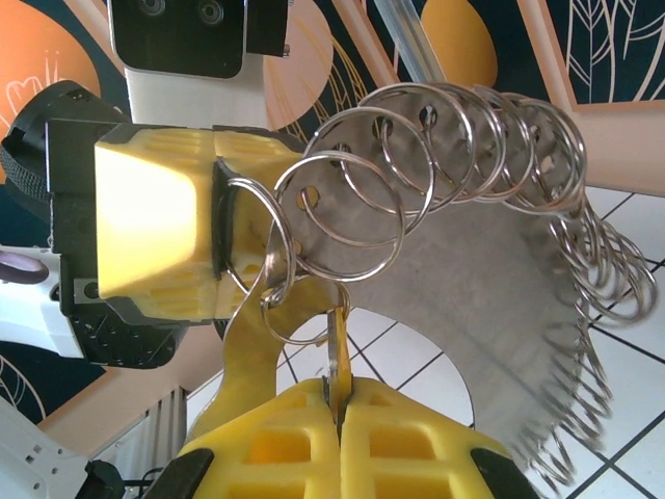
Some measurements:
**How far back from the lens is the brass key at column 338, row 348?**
8.6 centimetres

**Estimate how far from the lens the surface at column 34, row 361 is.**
68.7 centimetres

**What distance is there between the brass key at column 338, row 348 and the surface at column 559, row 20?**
56.8 centimetres

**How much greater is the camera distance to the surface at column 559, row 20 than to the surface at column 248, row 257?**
40.4 centimetres

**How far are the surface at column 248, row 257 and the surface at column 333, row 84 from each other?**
70.7 centimetres

